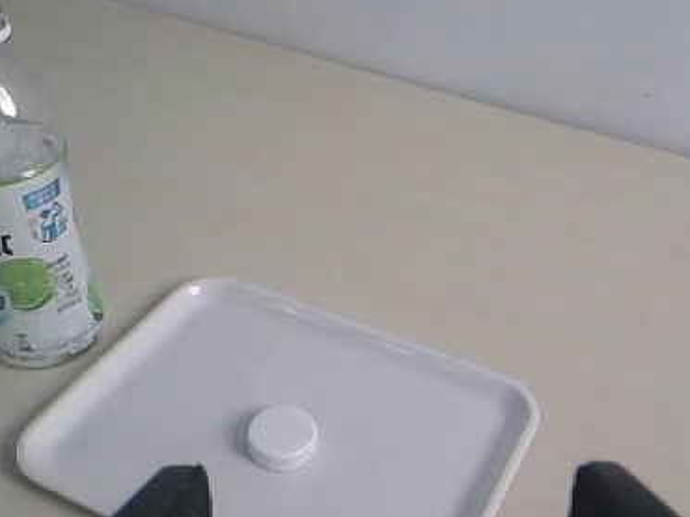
As the camera sees it, on which side, right or left, is the bottle seen at 10,200 free to be touched without a sideways swipe also catching the cap seen at 284,437? Answer in JSON.

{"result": "left"}

If the bottle seen at 10,200 were nudged slightly to the left in the image, would the gap between it and the cap seen at 284,437 in the photo shrink? Answer in JSON.

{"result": "no"}

